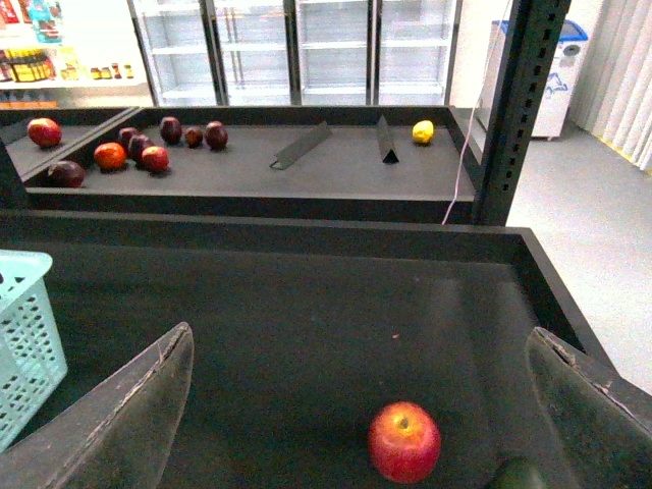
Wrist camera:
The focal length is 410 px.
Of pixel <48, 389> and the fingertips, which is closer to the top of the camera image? the fingertips
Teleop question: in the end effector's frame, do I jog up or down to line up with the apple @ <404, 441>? down
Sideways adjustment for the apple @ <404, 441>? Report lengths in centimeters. right by 7.4
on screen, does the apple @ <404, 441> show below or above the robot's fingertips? below
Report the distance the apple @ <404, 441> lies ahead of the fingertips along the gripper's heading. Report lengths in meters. 0.192
